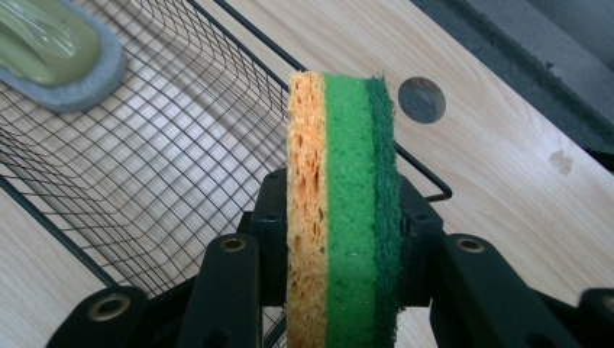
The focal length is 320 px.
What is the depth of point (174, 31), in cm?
27.3
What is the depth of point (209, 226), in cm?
24.1
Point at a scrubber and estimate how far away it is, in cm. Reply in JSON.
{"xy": [62, 55], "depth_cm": 21.6}
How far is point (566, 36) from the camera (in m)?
1.162
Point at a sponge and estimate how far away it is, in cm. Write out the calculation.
Location: (343, 213)
Edges: (288, 209), (398, 209)
Span in pixels = 398 - 288 = 110 px
True span ≈ 2.5 cm
Depth = focal length · true span / span in pixels = 320 · 2.5 / 110 = 7.3 cm
